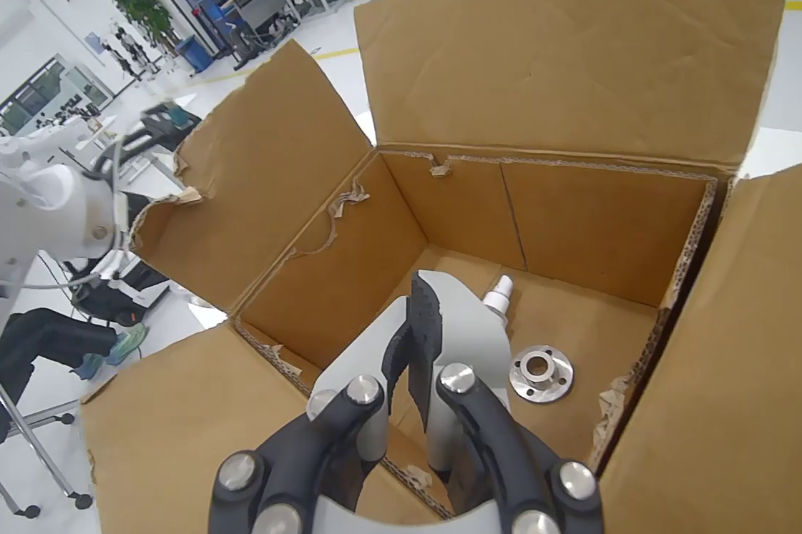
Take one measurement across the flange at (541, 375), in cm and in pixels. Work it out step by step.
Actual size ≈ 5.3 cm
Opposite edges: (541, 345), (541, 403)
Size in the image = 403 − 345 = 58 px
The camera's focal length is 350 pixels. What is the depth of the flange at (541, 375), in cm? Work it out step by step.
Distance = focal length × actual size / size in the image = 350 × 5.3 / 58 = 32.0 cm
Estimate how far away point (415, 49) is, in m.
0.277
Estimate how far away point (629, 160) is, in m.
0.214
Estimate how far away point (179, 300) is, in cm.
187.4
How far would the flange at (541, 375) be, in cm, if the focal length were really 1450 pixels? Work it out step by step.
Distance = focal length × actual size / size in the image = 1450 × 5.3 / 58 = 132.5 cm
